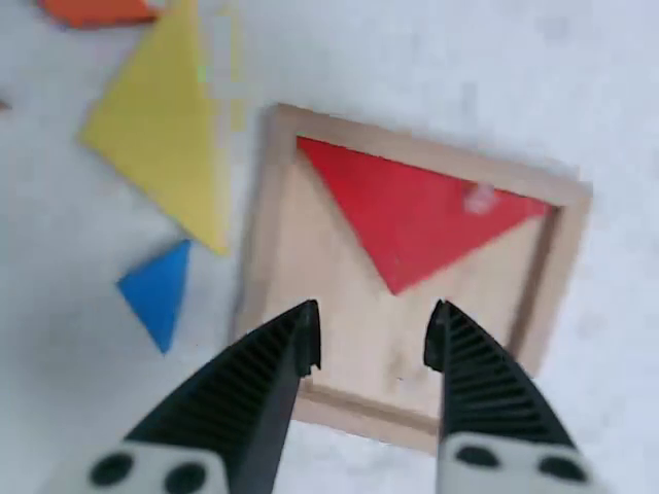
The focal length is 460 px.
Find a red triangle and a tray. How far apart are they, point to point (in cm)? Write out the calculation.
Red triangle: pixel (412, 220), depth: about 17.0 cm
Tray: pixel (360, 411), depth: about 19.2 cm
Difference across the image: about 8.0 cm
Depth difference = 19.2 - 17.0 = 2.2 cm
Total distance = sqrt(difference across the image^2 + depth difference^2) = sqrt(8.0^2 + 2.2^2) = 8.3 cm
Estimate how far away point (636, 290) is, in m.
0.184
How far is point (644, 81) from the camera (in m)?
0.165
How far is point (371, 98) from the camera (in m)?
0.165
